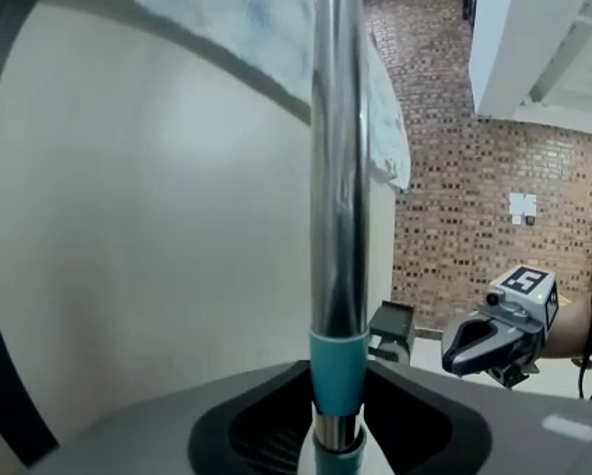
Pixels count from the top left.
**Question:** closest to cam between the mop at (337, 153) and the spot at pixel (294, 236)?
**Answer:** The mop at (337, 153)

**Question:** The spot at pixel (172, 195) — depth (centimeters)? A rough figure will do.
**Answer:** 12 cm

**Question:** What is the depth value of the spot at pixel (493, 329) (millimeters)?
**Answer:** 165 mm

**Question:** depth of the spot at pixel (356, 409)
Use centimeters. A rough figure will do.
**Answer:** 8 cm

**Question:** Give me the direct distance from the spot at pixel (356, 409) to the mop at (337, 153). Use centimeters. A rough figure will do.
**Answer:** 11 cm

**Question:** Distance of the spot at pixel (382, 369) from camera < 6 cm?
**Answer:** No

